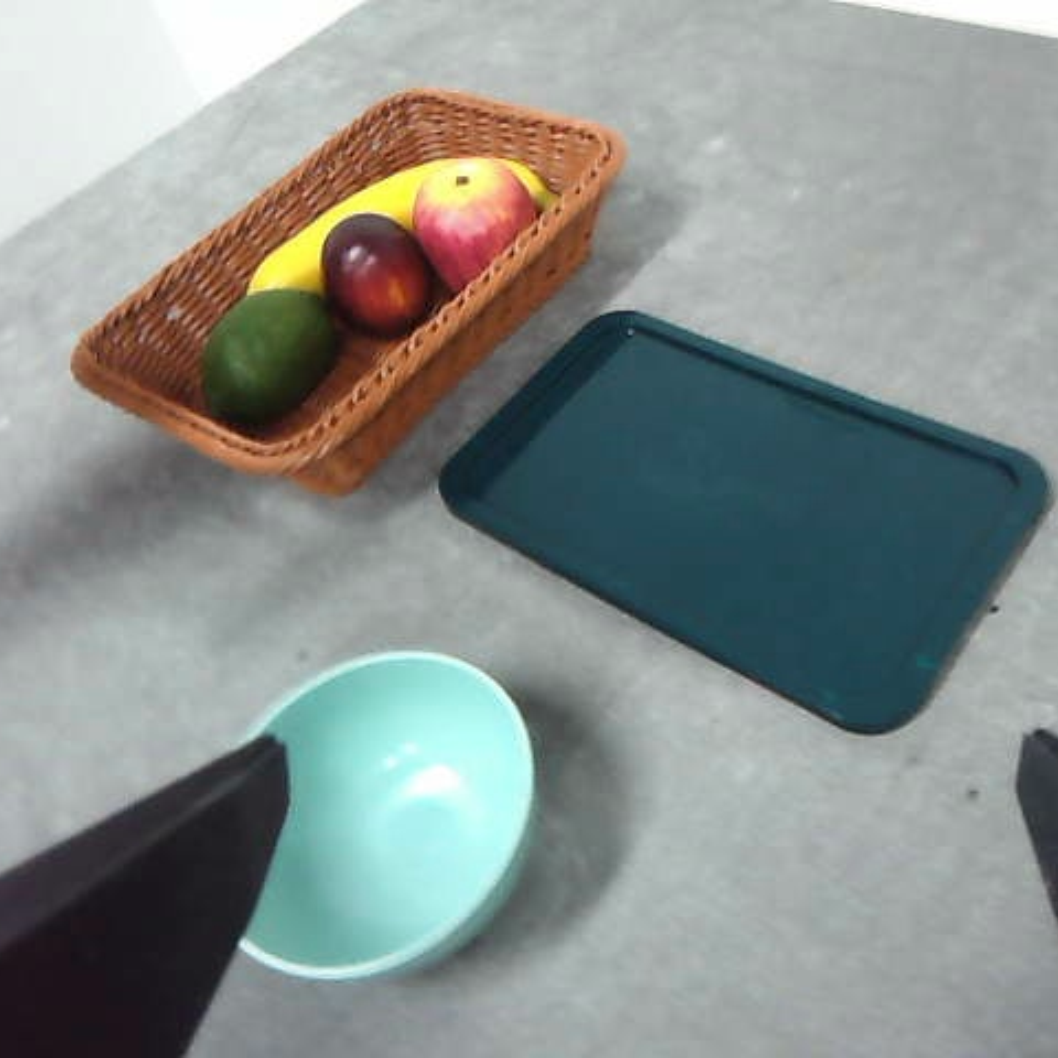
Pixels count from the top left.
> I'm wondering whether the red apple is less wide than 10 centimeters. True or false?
true
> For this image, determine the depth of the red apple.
Around 52.4 centimeters.
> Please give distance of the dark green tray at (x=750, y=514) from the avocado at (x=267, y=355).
It comes to 26.3 centimeters.
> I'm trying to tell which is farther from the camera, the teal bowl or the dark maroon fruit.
The dark maroon fruit is deeper.
